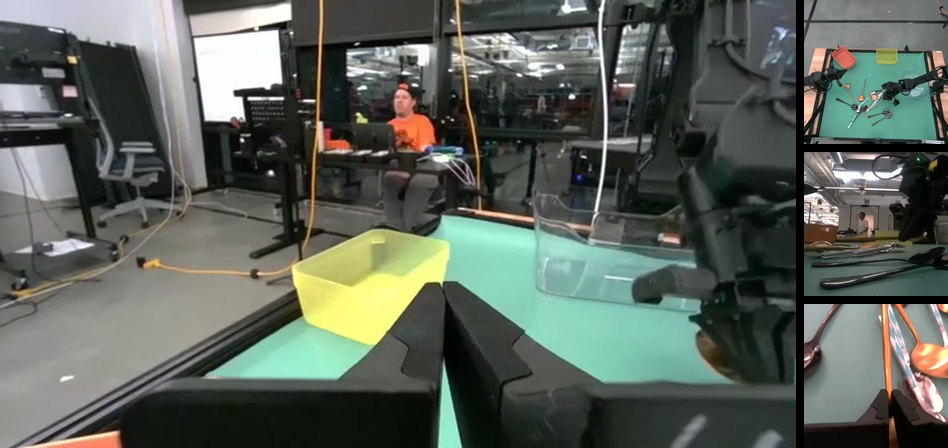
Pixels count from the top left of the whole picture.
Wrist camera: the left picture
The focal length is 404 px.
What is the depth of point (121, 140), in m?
3.40
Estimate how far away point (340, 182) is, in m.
3.91
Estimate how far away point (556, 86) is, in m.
3.38
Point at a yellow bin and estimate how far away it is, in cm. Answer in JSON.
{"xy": [371, 280], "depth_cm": 57.2}
